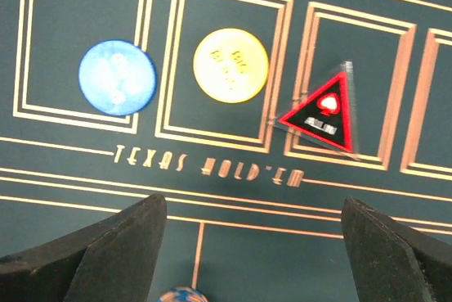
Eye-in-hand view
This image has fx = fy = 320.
### To grasp the blue SMALL BLIND disc, what opening width is needed? Answer in a sentence.
The width across the blue SMALL BLIND disc works out to 4.9 cm.

### distance the blue SMALL BLIND disc near (x=117, y=75) and the dark red triangular marker near (x=322, y=116)
Answer in a sentence.
A straight line from the blue SMALL BLIND disc near (x=117, y=75) to the dark red triangular marker near (x=322, y=116) would be 14.0 cm long.

